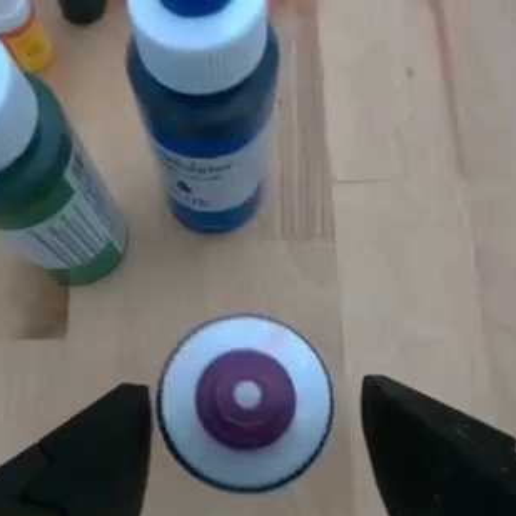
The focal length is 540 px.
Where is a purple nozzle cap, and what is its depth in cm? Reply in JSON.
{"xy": [246, 394], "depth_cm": 7.8}
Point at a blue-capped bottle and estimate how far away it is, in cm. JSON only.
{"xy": [201, 55], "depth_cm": 10.3}
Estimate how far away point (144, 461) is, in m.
0.097
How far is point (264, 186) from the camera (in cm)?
19.3
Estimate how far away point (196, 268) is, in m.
0.189
